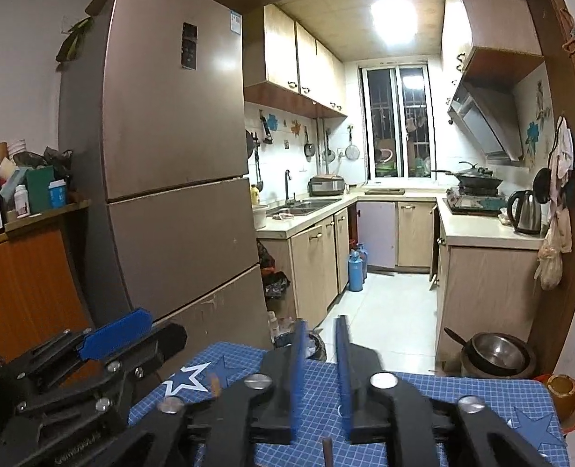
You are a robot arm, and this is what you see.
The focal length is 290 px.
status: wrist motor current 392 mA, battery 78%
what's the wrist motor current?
392 mA

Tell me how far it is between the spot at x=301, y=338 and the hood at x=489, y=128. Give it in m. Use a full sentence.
The spot at x=301, y=338 and the hood at x=489, y=128 are 2.06 m apart.

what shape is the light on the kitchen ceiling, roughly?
Roughly square

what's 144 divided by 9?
16

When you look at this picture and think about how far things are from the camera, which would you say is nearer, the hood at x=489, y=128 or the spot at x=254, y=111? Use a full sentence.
Comparing the hood at x=489, y=128 with the spot at x=254, y=111, the nearer to the camera is the hood at x=489, y=128.

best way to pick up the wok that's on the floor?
Grip it by its handle

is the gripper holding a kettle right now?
No, the gripper isn't holding a kettle.

